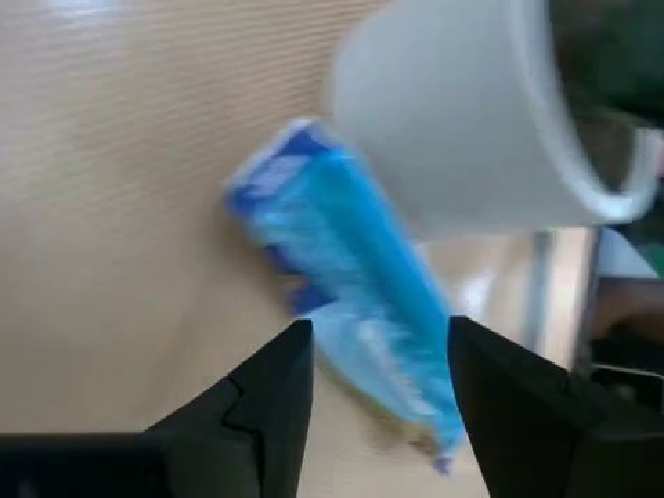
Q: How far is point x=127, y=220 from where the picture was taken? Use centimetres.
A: 11.4 cm
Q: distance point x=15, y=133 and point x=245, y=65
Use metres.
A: 0.066 m
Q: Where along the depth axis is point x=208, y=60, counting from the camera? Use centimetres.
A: 13.1 cm
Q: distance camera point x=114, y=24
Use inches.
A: 4.5 in
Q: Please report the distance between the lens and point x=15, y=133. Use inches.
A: 3.9 in
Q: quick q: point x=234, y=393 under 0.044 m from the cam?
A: No
